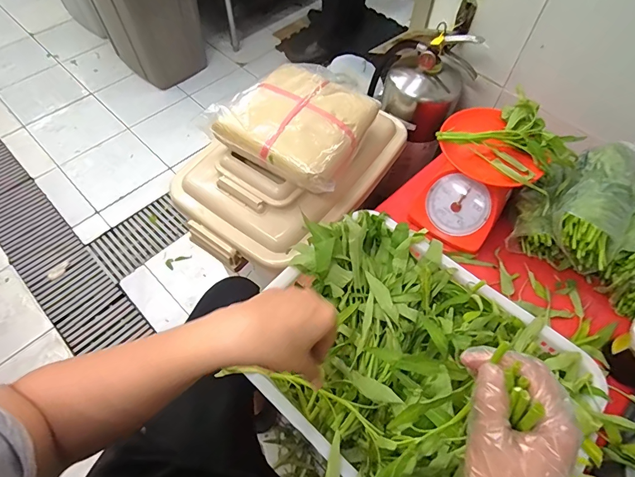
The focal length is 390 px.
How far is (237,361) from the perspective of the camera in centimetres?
33.7

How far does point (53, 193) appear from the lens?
1.548 meters

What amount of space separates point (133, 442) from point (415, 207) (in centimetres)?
57.1

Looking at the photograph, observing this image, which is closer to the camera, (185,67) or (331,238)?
(331,238)

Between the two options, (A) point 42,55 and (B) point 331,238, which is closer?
(B) point 331,238

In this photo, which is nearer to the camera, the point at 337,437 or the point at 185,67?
the point at 337,437

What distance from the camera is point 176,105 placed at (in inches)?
71.50

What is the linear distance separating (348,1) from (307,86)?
4.238ft

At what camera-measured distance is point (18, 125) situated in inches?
69.92

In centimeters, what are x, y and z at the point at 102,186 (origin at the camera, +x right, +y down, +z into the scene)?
(-86.2, -20.7, 155.8)

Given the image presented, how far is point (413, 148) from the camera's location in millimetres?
946

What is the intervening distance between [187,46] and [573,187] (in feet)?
5.639

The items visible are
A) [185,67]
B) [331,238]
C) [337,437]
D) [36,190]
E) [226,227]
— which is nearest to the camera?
[337,437]

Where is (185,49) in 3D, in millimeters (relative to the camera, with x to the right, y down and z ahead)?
(-604, -862, 1778)

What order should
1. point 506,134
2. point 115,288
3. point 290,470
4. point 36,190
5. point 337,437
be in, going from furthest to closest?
point 36,190 > point 115,288 > point 290,470 > point 506,134 > point 337,437

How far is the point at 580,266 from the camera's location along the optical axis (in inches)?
24.42

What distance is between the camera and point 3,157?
166.7 centimetres

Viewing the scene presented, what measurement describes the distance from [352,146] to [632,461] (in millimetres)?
594

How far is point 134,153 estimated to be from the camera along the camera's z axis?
63.97 inches

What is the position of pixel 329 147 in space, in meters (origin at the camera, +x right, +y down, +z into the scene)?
(0.020, -0.154, 0.658)

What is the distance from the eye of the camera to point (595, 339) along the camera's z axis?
0.608 meters

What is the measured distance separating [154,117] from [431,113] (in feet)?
4.581

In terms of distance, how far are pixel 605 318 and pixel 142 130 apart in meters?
1.840
